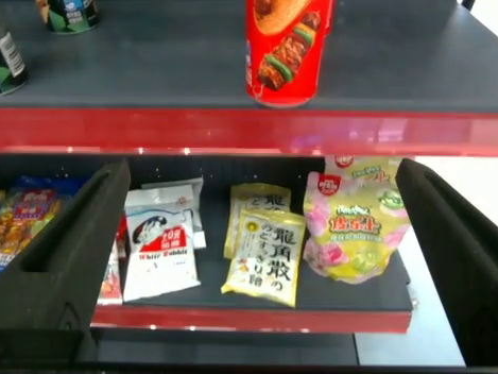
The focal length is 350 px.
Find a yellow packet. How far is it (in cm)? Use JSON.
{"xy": [264, 262], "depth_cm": 63.0}
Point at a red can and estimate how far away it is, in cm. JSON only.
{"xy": [286, 14], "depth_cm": 24.7}
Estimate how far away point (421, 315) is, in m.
1.131
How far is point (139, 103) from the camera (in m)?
0.312
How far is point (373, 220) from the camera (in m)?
0.547
